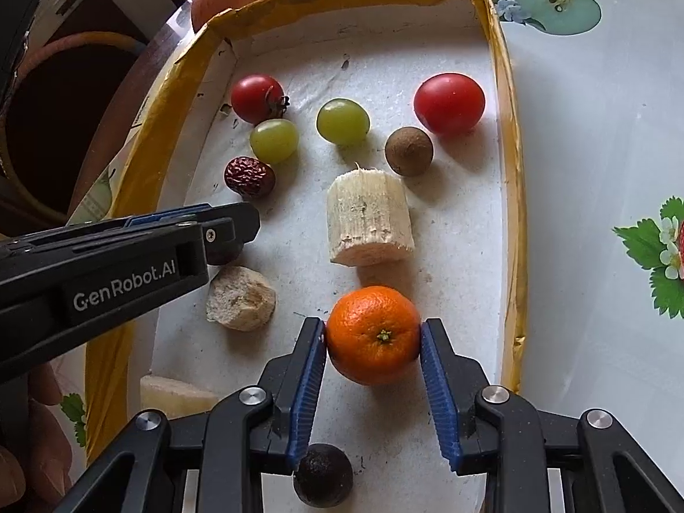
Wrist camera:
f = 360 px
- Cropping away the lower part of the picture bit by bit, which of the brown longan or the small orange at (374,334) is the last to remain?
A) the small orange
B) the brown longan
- B) the brown longan
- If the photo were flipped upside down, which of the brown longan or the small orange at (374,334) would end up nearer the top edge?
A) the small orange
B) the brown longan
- A) the small orange
